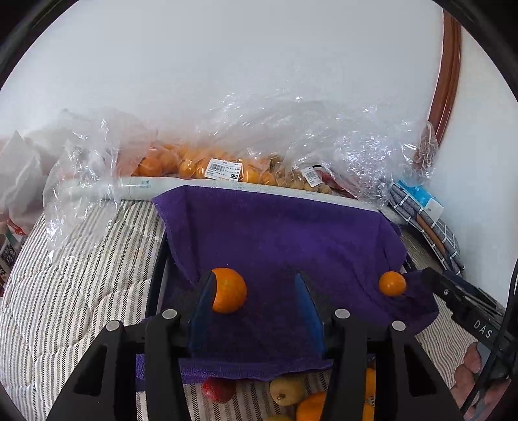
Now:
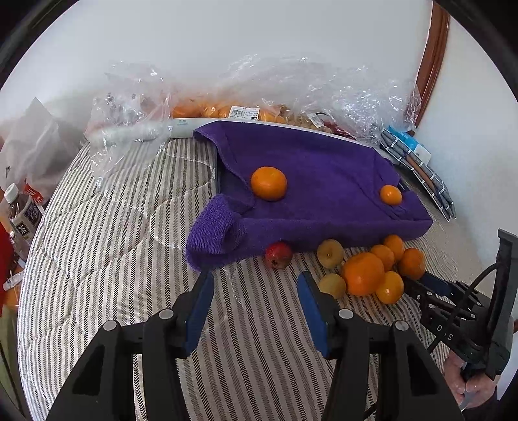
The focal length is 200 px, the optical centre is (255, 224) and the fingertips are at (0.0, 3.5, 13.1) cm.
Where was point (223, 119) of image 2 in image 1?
[191, 183]
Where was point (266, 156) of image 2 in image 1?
[238, 238]
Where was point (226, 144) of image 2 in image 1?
[185, 225]
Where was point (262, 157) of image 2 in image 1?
[231, 240]
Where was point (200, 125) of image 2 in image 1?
[161, 192]
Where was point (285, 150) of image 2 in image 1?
[264, 226]
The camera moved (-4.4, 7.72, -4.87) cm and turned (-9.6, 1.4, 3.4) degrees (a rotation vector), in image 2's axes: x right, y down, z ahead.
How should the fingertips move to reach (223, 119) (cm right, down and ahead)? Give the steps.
In image 1: (191, 183)
Lens distortion: significant, but it mostly cancels in the depth
Without the rotation = (191, 183) rotated by (9.6, -1.4, -3.4) degrees = (179, 150)
Parallax in x = 179 - 223 = -44 px
Pixels from centre = 179 - 255 = -76 px
Depth = (focal length × move right - pixels from centre × move ahead) / parallax = (200 × (-4.4) - (-76) × (-4.87)) / (-44) = (-880 - 370.12) / (-44) = -1250.12 / (-44) = 28.4 cm
Right of the camera ≈ -5.2 cm
Down from the camera ≈ -16.7 cm
Offset = (right, down, depth) - fingertips = (-5.2, -16.7, 28.4) - (0.0, 3.5, 13.1) = (-5.2, -20.2, 15.3) cm
Is that point where the fingertips would close? no
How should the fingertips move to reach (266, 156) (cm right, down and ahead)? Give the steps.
In image 1: (238, 238)
Lens distortion: small
Without the rotation = (238, 238) rotated by (9.6, -1.4, -3.4) degrees = (233, 206)
Parallax in y = 206 - 156 = 50 px
Pixels from centre = 206 - 224 = -18 px
Depth = (focal length × move down - pixels from centre × move ahead) / parallax = (200 × 7.72 - (-18) × (-4.87)) / 50 = (1544 - 87.66) / 50 = 1456.34 / 50 = 29.1 cm
Right of the camera ≈ 1.7 cm
Down from the camera ≈ -10.3 cm
Offset = (right, down, depth) - fingertips = (1.7, -10.3, 29.1) - (0.0, 3.5, 13.1) = (1.7, -13.8, 16.0) cm
Is that point where the fingertips would close? no
